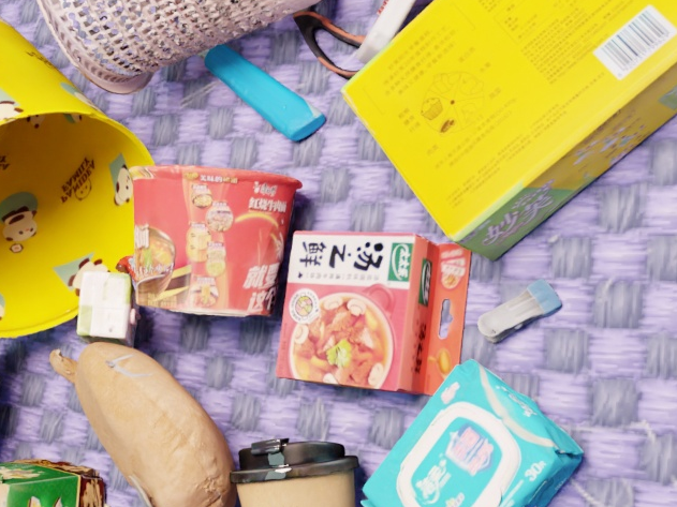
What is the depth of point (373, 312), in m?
0.695
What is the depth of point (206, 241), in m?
0.717
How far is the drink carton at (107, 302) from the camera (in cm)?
82.1
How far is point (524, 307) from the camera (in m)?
0.655
